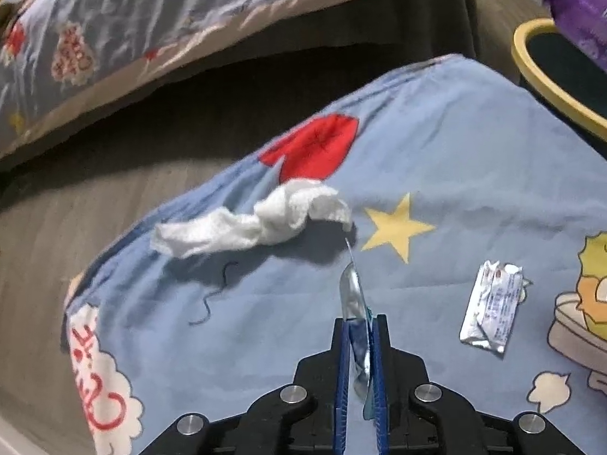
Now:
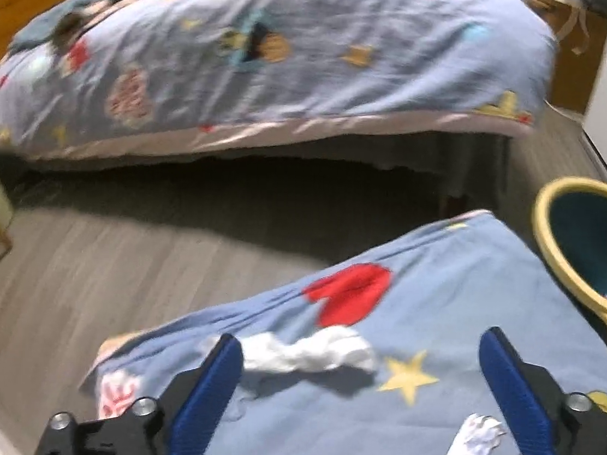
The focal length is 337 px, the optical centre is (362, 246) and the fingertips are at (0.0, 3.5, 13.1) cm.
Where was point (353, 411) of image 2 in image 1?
[336, 280]
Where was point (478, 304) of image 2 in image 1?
[467, 137]
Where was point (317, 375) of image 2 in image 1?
[286, 246]
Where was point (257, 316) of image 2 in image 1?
[212, 197]
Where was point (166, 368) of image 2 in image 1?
[122, 283]
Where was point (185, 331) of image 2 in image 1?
[139, 238]
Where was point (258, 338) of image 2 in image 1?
[211, 215]
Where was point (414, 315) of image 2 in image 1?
[392, 159]
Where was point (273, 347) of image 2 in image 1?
[227, 219]
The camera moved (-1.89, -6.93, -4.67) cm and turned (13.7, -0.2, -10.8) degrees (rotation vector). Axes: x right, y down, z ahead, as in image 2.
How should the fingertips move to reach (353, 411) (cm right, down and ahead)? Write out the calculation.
Match in image 1: (336, 280)
Lens distortion: too large to triangulate
Estimated depth ≈ 26.7 cm
Right of the camera ≈ -0.8 cm
Down from the camera ≈ 14.3 cm
From the fingertips = (right, down, depth) − fingertips = (-0.8, 14.3, 26.7) − (0.0, 3.5, 13.1) = (-0.8, 10.8, 13.6) cm
Between the fingers? no
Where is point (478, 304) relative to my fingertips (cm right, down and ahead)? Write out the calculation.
Match in image 1: (467, 137)
Lens distortion: too large to triangulate
Estimated depth ≈ 33.4 cm
Right of the camera ≈ 12.1 cm
Down from the camera ≈ 6.1 cm
From the fingertips = (right, down, depth) − fingertips = (12.1, 6.1, 33.4) − (0.0, 3.5, 13.1) = (12.1, 2.6, 20.3) cm
Between the fingers? no
